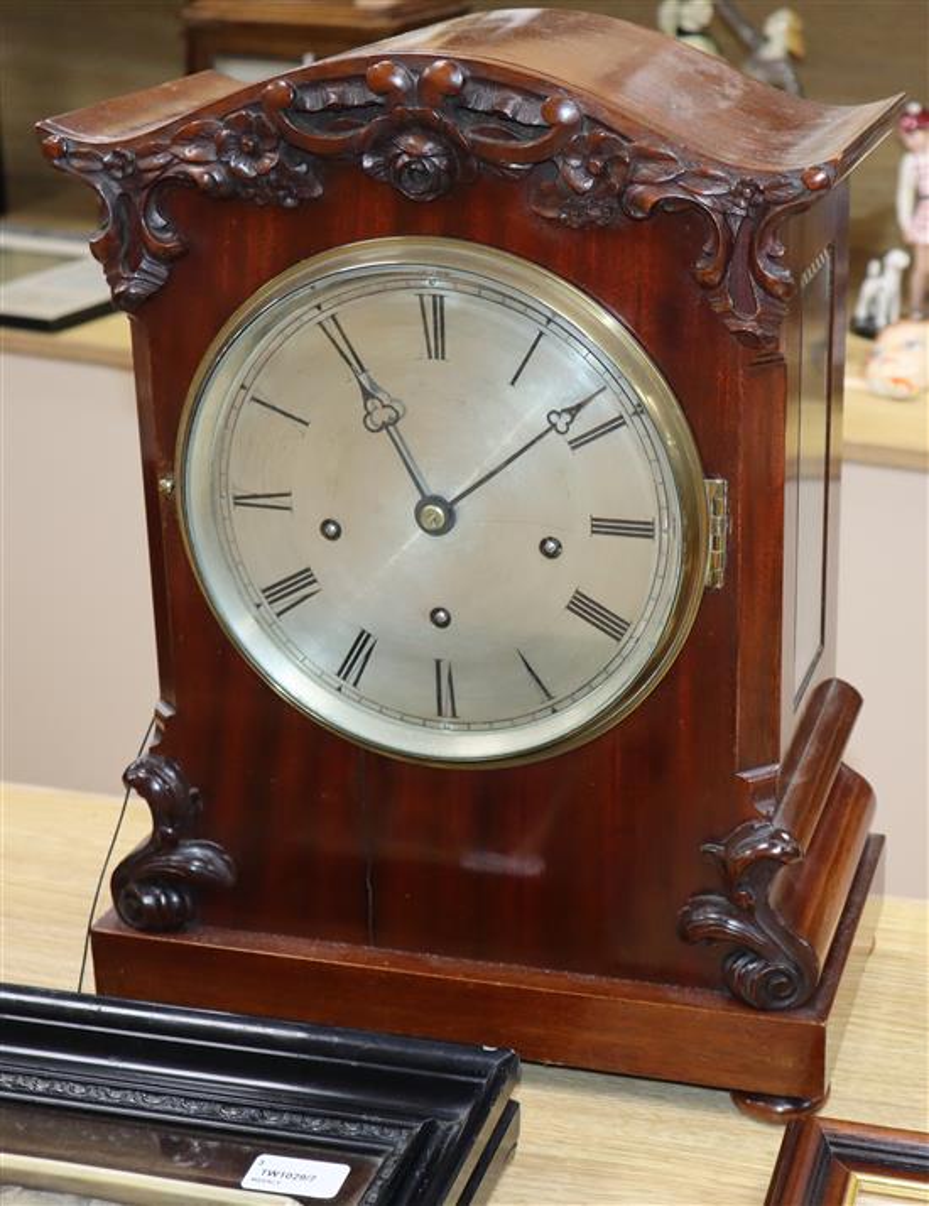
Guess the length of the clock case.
0.48 m

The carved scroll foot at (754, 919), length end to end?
0.08 m

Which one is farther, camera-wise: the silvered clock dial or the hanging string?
the hanging string

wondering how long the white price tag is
0.04 m

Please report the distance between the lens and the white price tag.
1.25 m

